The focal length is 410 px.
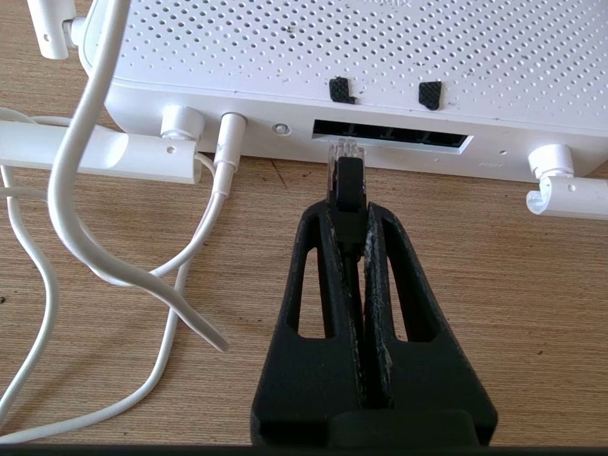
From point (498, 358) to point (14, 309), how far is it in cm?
16.5

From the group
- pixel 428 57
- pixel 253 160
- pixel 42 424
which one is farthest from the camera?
pixel 253 160

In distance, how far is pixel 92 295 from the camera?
0.141 meters

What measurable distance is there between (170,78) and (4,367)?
10.6 centimetres

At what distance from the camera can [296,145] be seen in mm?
157

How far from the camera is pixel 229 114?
5.58 inches

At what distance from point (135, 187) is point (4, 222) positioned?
0.046m

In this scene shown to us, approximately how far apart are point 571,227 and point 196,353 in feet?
0.500

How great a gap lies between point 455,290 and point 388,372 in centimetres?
8.5

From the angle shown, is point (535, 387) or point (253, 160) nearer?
point (535, 387)

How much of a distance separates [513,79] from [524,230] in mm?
58

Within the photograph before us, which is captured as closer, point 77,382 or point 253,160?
point 77,382

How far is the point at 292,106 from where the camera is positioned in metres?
0.137

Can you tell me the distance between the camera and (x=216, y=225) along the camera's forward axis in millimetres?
155

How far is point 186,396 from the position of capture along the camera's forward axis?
0.428 ft

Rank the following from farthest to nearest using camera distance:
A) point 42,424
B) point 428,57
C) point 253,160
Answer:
point 253,160
point 428,57
point 42,424

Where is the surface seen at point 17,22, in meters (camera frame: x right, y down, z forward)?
(-0.129, -0.092, 0.188)

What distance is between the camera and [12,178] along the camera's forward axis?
0.484ft

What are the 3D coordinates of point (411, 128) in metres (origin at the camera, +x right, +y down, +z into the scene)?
(0.037, -0.035, 0.143)

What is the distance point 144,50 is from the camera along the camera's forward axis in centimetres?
13.9

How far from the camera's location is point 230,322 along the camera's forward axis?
0.462 feet

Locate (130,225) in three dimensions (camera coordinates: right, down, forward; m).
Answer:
(-0.064, -0.001, 0.153)
